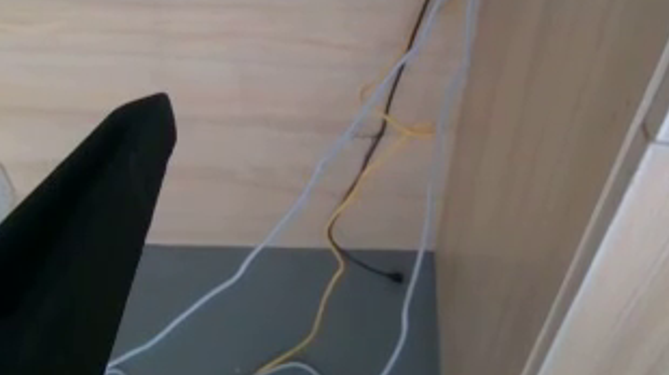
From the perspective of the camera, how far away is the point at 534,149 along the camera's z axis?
602 mm

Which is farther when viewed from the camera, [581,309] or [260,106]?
[260,106]

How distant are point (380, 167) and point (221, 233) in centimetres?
34.7

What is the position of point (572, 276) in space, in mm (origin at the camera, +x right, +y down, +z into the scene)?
(169, 64, 494)

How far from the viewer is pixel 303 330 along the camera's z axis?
121.7 centimetres

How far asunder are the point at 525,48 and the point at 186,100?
0.583m

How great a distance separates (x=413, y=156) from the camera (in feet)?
3.615

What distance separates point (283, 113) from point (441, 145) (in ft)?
0.797

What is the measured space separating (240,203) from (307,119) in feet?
0.789

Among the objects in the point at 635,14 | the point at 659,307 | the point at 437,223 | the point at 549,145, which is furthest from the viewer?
the point at 437,223

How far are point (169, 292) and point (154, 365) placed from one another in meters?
0.130

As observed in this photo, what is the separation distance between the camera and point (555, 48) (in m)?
0.539

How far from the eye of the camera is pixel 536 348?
0.586 metres

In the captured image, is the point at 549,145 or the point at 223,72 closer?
the point at 549,145

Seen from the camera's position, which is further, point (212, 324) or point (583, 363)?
point (212, 324)

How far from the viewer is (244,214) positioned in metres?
1.256

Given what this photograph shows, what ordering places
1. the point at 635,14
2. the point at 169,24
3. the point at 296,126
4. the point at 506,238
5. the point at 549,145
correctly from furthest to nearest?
1. the point at 296,126
2. the point at 169,24
3. the point at 506,238
4. the point at 549,145
5. the point at 635,14

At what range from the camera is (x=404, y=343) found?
119.8cm

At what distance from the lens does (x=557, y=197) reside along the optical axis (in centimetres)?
53.4

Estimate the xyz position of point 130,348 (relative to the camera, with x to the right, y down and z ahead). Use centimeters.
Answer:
(-33.4, 26.5, 121.8)

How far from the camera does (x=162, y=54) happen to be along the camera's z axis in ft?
3.280

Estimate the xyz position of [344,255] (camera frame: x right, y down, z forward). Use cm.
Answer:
(1.9, 12.3, 129.1)

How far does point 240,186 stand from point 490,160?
1.755ft
